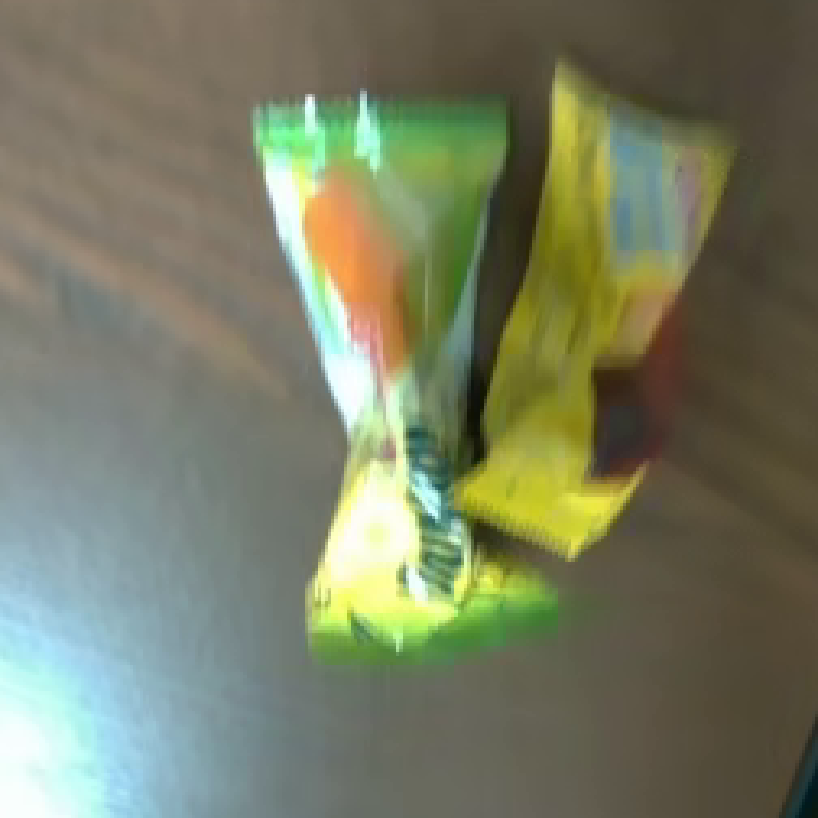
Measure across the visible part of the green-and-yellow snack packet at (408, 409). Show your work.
True span ≈ 12.6 cm
Edge pixels: (377, 102), (433, 657)
Apparent span = √((433 - 377)² + (657 - 102)²) = 558 px
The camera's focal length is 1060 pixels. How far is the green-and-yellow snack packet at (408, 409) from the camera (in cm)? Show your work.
Distance from the camera = focal length × true span / apparent span = 1060 × 12.6 / 558 = 23.9 cm
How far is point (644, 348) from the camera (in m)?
0.221
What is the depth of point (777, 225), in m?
0.260
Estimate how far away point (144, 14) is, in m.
0.242
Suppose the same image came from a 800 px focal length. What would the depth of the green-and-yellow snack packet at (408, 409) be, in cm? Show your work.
Distance from the camera = focal length × true span / apparent span = 800 × 12.6 / 558 = 18.1 cm
